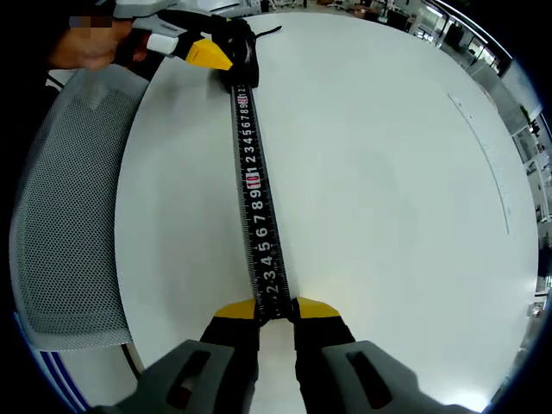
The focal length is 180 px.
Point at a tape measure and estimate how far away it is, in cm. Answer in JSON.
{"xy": [263, 249], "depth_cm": 12.2}
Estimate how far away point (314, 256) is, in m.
0.133
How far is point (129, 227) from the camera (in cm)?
14.6
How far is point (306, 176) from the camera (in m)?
0.148
